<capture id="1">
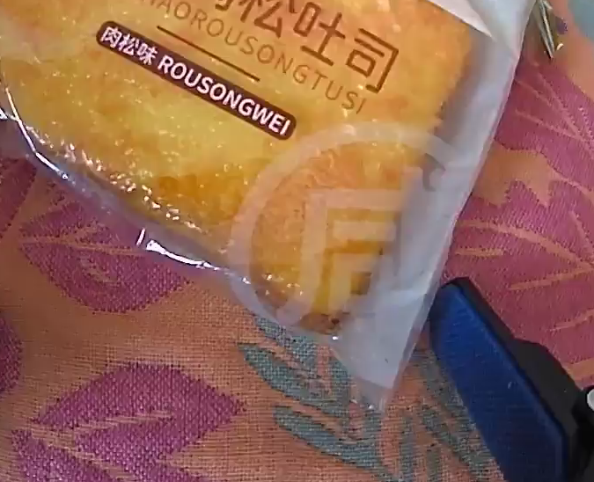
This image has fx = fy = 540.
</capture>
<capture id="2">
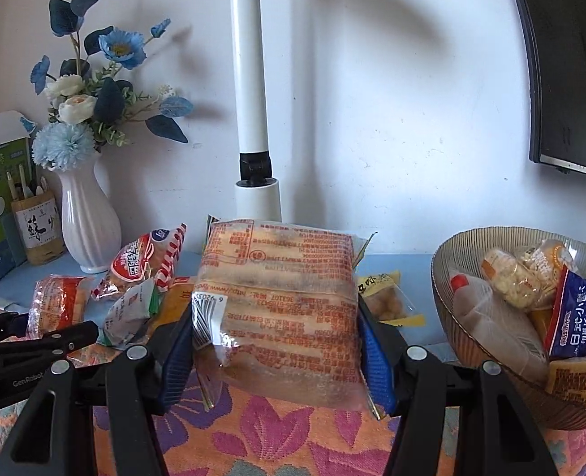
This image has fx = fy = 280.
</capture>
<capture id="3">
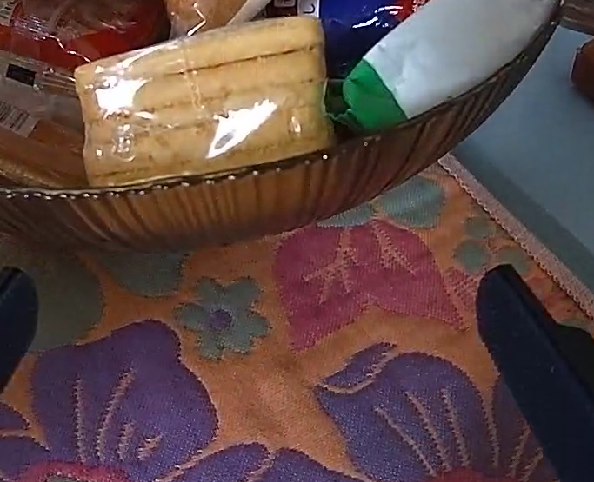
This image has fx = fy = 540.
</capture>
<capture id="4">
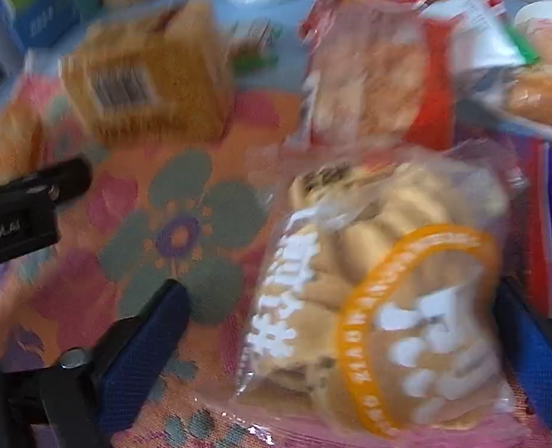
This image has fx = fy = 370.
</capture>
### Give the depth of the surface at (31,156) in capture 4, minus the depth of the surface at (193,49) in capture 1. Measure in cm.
7.2 cm

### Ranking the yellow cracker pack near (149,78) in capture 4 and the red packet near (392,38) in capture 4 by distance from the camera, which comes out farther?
The yellow cracker pack

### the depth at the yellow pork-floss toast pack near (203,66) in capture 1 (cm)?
About 9.9 cm

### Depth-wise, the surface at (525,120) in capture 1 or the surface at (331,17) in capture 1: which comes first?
The surface at (331,17) in capture 1

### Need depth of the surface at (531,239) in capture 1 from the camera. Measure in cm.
About 13.3 cm

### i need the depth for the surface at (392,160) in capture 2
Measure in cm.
About 31.7 cm

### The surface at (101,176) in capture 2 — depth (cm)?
About 35.8 cm

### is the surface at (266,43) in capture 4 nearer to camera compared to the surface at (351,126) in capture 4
No

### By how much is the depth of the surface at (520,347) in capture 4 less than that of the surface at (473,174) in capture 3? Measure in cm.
13.3 cm

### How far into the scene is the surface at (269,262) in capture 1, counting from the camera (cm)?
About 10.1 cm

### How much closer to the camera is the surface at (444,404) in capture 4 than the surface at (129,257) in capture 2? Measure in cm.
21.3 cm

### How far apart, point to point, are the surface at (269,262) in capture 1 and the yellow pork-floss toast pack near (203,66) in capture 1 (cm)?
About 4.0 cm

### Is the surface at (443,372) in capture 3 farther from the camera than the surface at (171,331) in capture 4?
Yes

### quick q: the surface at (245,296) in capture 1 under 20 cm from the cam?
Yes

